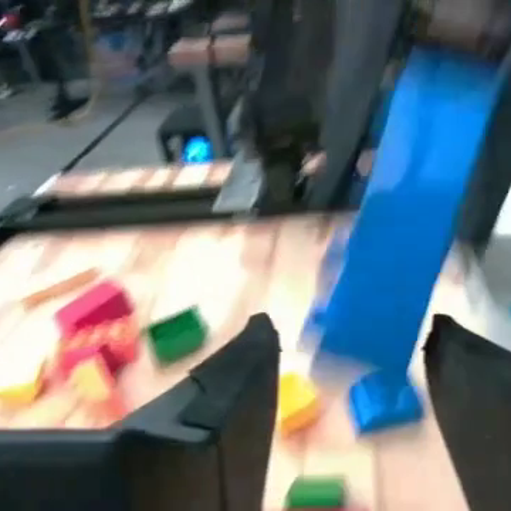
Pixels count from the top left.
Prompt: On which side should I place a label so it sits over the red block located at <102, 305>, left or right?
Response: Left

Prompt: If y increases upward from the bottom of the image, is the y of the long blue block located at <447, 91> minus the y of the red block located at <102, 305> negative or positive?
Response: Positive

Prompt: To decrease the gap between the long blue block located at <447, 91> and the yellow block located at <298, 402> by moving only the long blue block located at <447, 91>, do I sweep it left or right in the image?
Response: Left

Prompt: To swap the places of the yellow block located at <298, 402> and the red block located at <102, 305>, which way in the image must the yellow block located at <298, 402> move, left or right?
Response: Left

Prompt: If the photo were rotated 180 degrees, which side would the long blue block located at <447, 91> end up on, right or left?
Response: Left

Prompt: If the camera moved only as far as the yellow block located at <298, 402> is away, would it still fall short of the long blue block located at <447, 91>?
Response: No

